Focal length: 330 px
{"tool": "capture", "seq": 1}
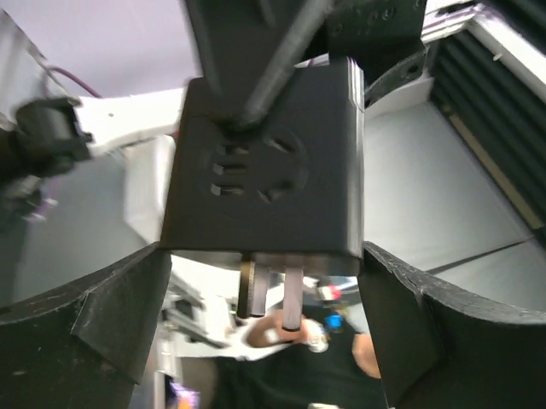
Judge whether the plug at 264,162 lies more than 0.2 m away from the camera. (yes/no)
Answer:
no
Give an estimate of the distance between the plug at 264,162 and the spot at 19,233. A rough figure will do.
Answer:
0.5 m
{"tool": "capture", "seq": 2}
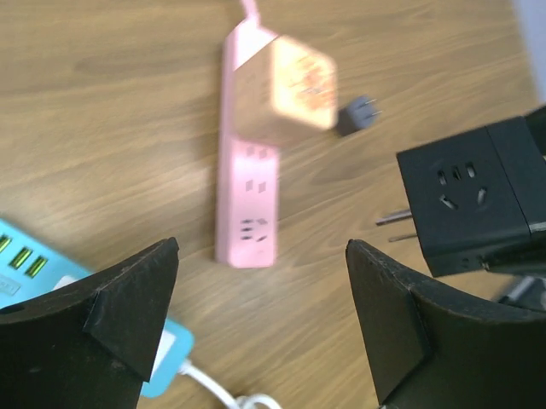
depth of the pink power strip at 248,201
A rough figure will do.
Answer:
0.3 m
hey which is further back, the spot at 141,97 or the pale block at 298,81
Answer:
the spot at 141,97
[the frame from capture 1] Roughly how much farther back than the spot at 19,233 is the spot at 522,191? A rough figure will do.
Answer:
2.9 m
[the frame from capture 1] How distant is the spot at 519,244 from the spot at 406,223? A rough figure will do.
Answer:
1.1 m
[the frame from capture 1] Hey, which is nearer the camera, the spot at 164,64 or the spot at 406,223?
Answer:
the spot at 164,64
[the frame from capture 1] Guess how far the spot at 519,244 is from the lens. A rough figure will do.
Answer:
3.2 m
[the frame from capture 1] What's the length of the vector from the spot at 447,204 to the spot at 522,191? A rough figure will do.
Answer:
0.7 m
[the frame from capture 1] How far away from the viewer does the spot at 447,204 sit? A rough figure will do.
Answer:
3.5 m
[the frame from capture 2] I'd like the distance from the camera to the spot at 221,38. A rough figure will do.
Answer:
0.3 m
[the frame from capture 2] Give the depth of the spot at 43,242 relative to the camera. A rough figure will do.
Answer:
0.2 m
